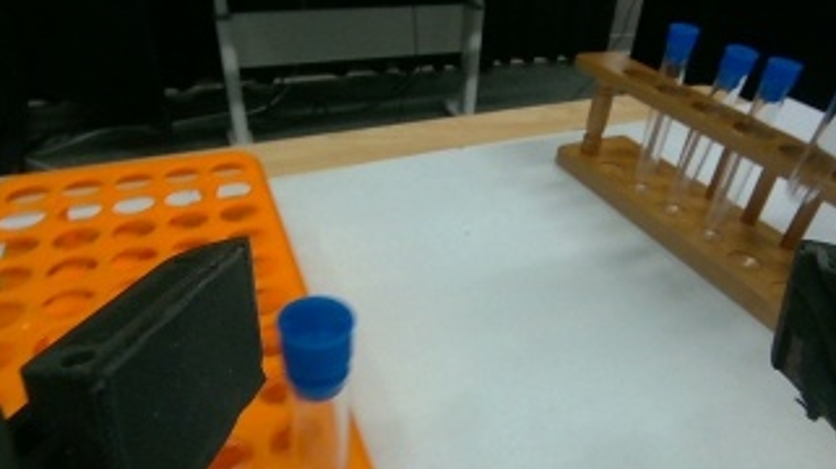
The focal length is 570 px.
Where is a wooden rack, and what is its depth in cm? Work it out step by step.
Pixel: (740, 259)
Endpoints: (709, 280), (780, 130)
Size in the image = sqrt((780 - 709)^2 + (280 - 130)^2) = 166 px
Physical size: about 9.2 cm
Distance from the camera = focal length * physical size / size in the image = 570 * 9.2 / 166 = 31.6 cm
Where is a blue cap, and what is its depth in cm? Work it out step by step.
Pixel: (316, 321)
Endpoints: (315, 298), (315, 399)
Size in the image = 399 - 298 = 101 px
Physical size: about 2.2 cm
Distance from the camera = focal length * physical size / size in the image = 570 * 2.2 / 101 = 12.4 cm
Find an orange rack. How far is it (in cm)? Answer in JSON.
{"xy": [79, 227], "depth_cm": 25.0}
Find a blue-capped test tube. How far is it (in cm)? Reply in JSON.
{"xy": [782, 69], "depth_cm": 28.8}
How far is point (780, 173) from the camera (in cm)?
28.4
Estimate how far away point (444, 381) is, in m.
0.258
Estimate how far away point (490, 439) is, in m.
0.235
